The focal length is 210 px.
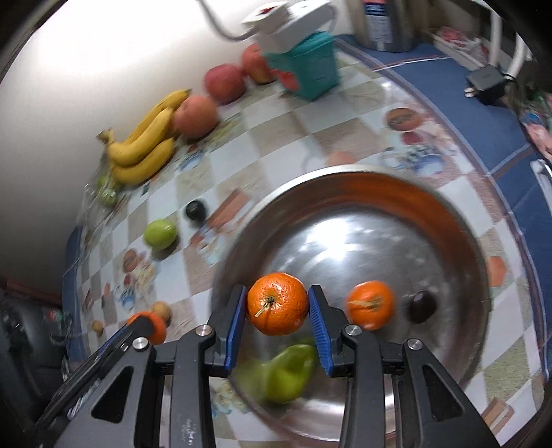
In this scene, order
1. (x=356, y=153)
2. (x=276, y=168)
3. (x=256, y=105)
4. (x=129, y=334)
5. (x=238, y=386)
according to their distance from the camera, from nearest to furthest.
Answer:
(x=129, y=334) → (x=238, y=386) → (x=356, y=153) → (x=276, y=168) → (x=256, y=105)

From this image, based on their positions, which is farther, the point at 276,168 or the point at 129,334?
the point at 276,168

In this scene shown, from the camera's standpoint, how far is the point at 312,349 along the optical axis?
0.151 m

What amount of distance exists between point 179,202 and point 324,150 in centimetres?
20.7

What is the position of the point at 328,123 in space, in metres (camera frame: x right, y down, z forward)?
(0.064, -0.137, 0.224)

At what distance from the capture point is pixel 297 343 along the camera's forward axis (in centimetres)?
17.3

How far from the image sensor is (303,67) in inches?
7.64

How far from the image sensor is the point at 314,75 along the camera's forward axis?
209mm

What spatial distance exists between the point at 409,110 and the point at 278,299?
0.866ft

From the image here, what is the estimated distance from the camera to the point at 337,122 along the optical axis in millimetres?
220

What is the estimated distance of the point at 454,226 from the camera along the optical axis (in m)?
0.123

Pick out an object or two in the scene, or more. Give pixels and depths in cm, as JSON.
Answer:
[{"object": "steel bowl", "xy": [345, 174], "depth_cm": 16.6}, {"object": "dark round fruit", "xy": [421, 307], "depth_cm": 12.6}, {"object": "green pear-like fruit", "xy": [288, 376], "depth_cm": 13.6}]

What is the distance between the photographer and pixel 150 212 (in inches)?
11.82

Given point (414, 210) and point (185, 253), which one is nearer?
point (414, 210)

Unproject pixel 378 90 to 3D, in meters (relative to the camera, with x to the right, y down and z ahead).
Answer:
(0.141, -0.202, 0.212)

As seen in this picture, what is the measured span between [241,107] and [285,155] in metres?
0.152

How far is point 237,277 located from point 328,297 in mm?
84

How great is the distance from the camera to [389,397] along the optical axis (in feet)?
0.403
